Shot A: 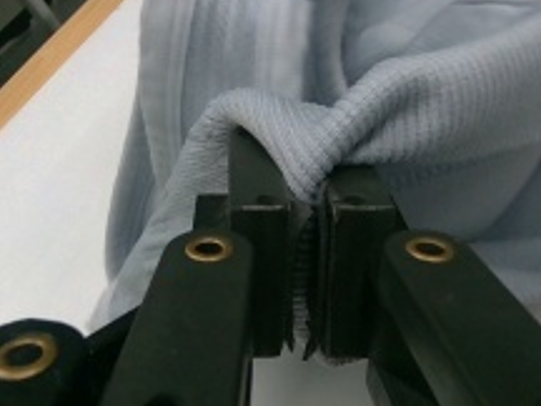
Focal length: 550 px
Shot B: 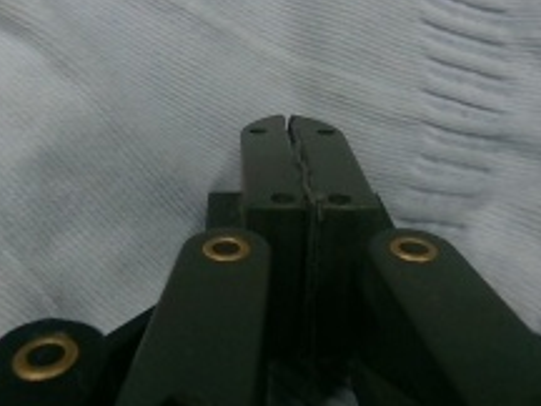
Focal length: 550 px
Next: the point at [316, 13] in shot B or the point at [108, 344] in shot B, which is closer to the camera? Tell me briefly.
That would be the point at [108, 344] in shot B.
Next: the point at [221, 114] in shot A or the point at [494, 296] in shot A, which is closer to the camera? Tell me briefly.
The point at [494, 296] in shot A is closer to the camera.
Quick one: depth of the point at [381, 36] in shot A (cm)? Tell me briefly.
Approximately 14.6 cm.
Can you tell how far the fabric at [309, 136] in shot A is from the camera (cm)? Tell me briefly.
Its depth is about 9.9 cm.
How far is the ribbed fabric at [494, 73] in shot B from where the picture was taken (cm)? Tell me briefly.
Around 13.2 cm.
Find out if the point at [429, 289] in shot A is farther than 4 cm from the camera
Yes
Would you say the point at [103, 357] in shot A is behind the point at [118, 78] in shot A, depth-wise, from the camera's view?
No
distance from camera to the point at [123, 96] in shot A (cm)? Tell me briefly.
37.8 cm or so.
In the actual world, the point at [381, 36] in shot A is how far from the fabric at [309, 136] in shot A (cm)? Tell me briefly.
My estimate is 6.2 cm.
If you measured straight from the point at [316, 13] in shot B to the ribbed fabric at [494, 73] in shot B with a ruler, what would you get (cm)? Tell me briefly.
It's about 4.7 cm.
